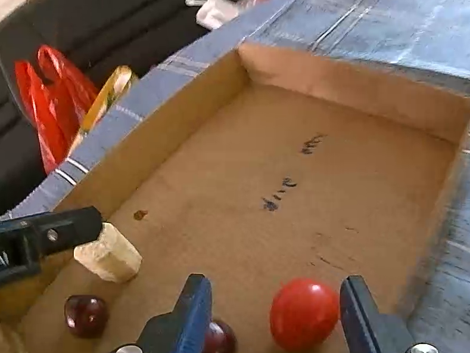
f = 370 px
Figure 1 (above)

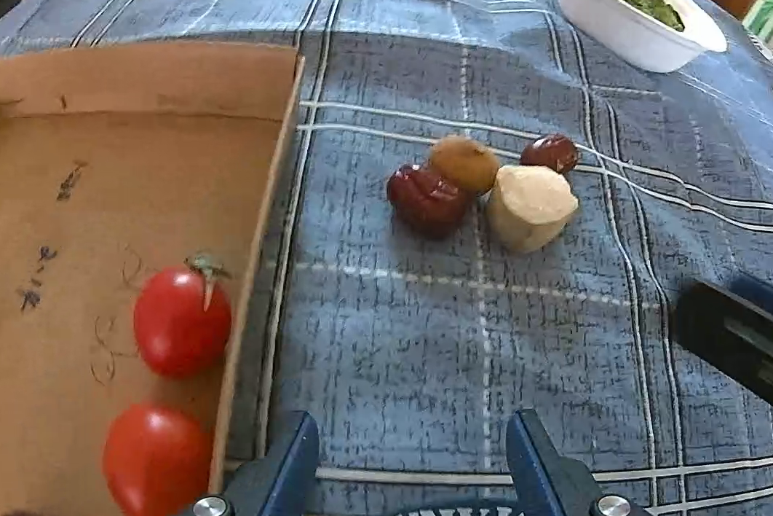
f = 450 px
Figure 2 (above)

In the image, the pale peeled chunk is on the right.
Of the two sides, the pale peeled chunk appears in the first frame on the left.
